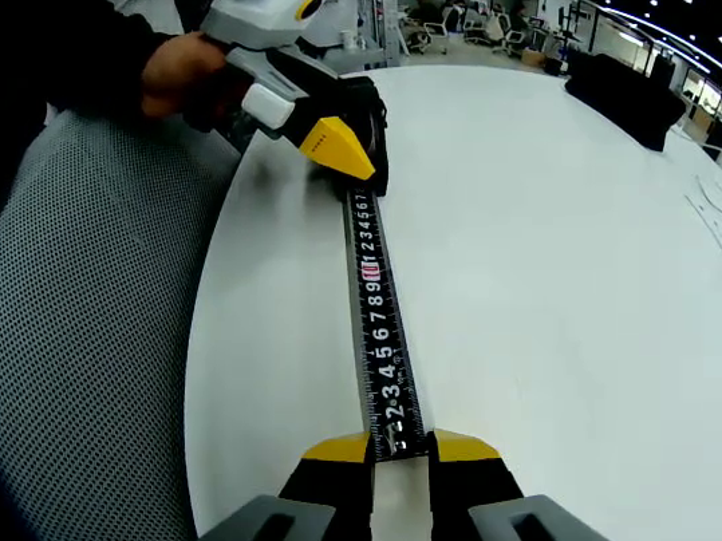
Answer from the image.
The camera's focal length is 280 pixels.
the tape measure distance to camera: 13 centimeters
